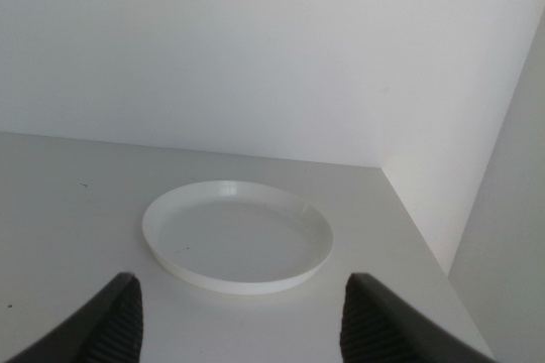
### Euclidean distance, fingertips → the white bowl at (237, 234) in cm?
34.4

